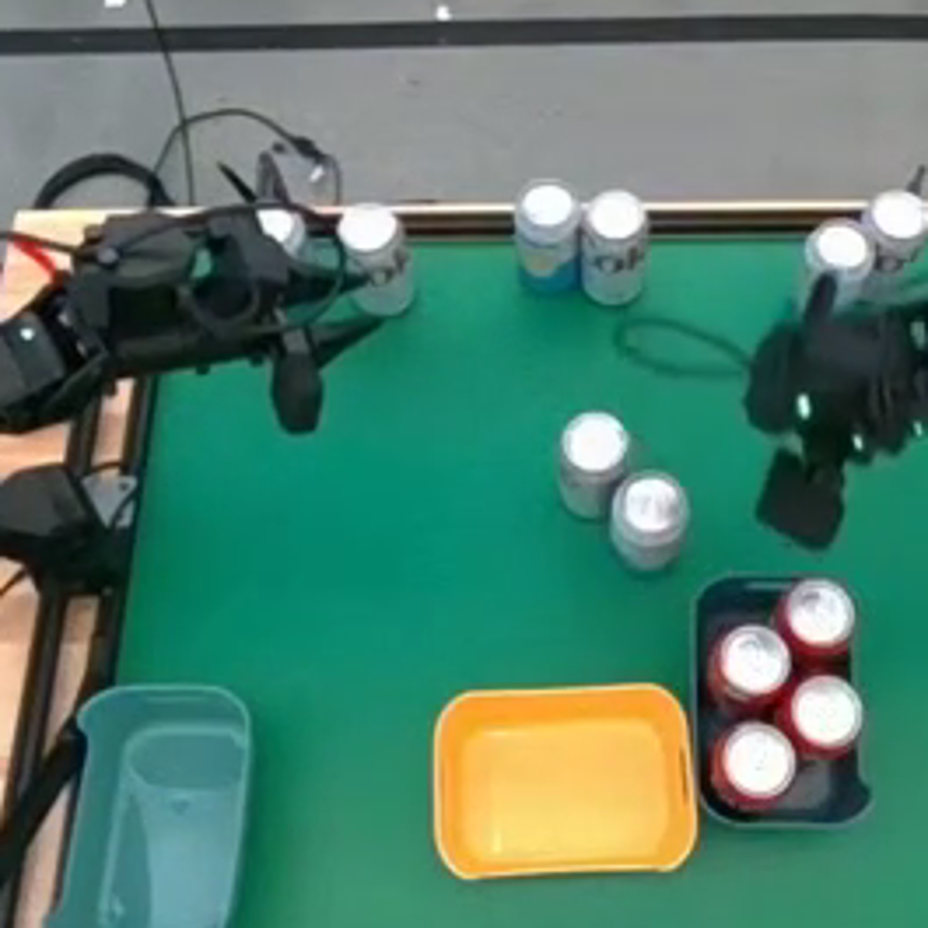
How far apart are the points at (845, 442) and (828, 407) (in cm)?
8.8
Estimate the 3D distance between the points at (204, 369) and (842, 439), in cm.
47.4
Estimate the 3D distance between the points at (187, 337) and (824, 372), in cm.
44.9
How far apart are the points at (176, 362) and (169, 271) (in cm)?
9.6
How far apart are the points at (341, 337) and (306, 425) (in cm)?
7.5
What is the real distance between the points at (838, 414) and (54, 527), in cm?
61.5
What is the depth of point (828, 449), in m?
0.819
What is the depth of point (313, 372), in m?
0.807
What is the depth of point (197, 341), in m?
0.810
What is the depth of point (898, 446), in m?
0.785
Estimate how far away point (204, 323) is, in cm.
80.5
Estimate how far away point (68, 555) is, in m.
0.917
